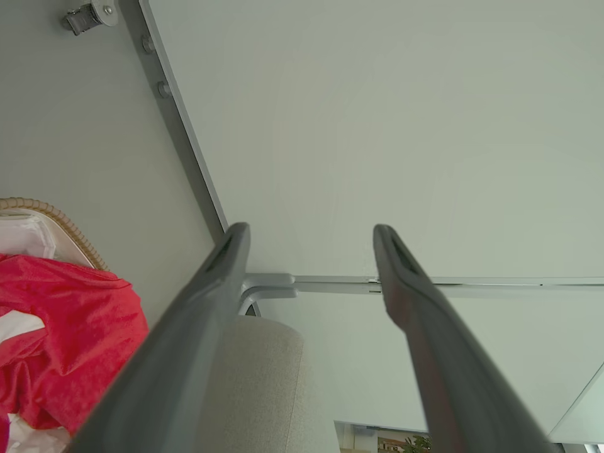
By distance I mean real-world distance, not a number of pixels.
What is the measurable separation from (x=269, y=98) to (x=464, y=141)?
1.441 feet

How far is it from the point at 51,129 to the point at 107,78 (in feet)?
0.619

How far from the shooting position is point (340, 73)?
0.655 m

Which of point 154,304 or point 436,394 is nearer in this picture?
point 436,394

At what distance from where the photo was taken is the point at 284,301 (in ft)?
3.421

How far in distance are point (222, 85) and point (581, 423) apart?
5.527ft

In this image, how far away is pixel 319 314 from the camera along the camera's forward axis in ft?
3.433

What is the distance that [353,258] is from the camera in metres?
0.910

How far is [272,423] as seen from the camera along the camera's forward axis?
56.7 cm

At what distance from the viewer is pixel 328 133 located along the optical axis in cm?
72.6

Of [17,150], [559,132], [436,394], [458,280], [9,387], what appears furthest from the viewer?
[458,280]

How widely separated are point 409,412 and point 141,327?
4.218 feet

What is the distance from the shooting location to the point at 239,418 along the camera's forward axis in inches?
22.32

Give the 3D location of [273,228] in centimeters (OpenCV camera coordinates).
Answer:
(-8.1, 0.5, 89.8)

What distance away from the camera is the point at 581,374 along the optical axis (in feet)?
3.060

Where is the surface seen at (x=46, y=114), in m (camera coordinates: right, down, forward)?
(-0.428, -0.189, 0.504)

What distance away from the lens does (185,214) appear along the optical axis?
866mm

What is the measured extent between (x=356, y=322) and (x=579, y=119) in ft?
2.593

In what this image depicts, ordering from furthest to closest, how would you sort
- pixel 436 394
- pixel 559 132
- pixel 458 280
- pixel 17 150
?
pixel 458 280
pixel 559 132
pixel 17 150
pixel 436 394

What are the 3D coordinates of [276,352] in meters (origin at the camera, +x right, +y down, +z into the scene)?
(-0.057, 0.291, 0.696)

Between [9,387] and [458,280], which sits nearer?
[9,387]

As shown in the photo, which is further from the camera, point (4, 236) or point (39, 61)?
point (39, 61)

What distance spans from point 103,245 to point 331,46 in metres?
0.606
